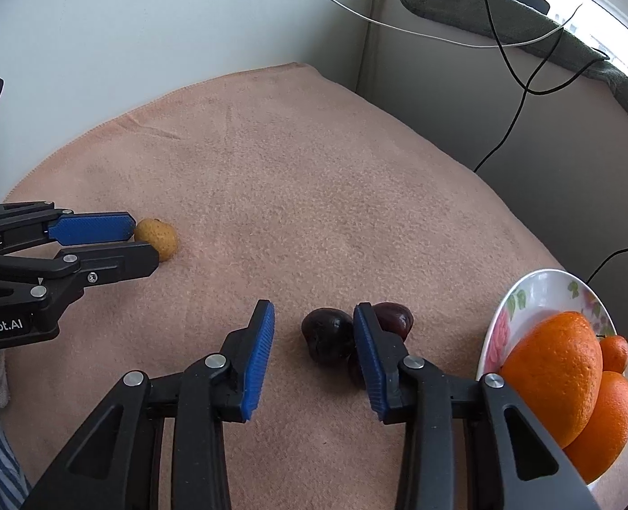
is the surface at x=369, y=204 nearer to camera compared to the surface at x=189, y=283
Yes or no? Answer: No
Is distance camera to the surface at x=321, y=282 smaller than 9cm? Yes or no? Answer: No
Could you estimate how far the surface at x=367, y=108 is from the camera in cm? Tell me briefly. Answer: Looks like 26.3cm.
